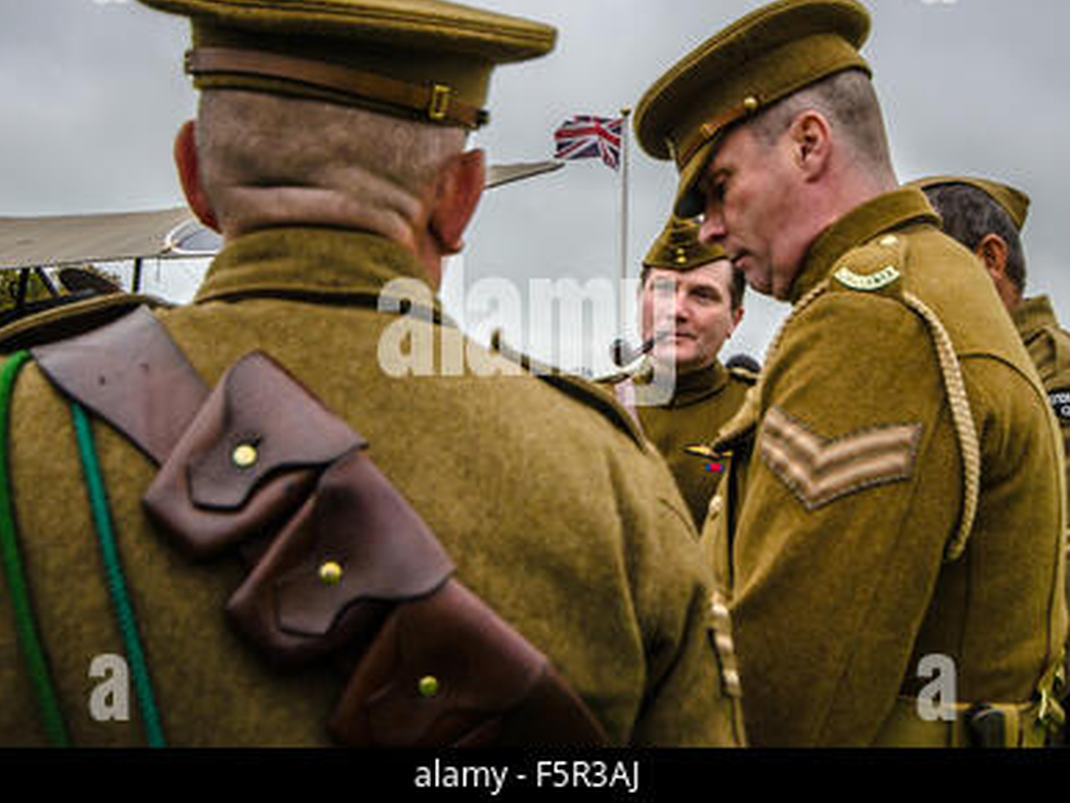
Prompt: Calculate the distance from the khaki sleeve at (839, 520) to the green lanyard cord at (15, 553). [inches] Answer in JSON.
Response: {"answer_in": 26.0}

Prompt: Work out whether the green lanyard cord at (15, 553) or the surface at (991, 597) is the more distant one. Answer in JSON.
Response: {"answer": "surface at (991, 597)"}

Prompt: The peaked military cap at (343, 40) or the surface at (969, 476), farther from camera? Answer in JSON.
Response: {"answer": "surface at (969, 476)"}

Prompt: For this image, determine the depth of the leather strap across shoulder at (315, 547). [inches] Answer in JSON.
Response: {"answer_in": 26.1}

